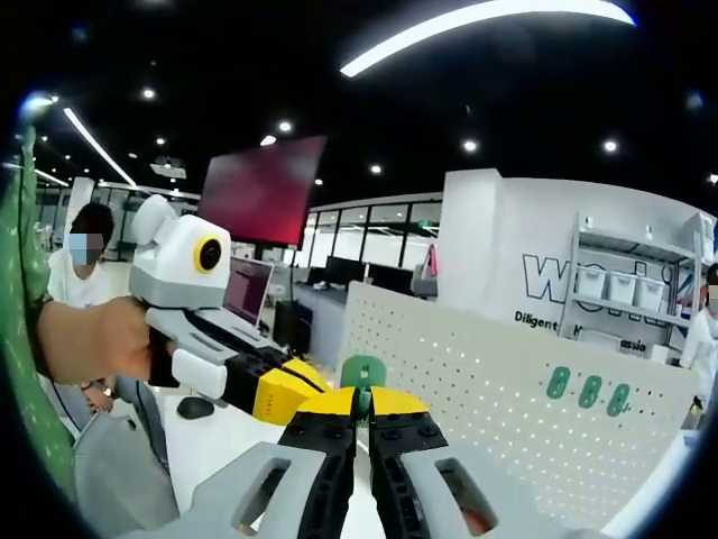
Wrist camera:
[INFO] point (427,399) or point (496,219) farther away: Point (496,219)
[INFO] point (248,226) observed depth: 0.7 m
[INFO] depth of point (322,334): 2.5 m
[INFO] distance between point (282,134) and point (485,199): 2.9 m
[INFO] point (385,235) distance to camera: 4.5 m
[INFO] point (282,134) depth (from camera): 2.9 m
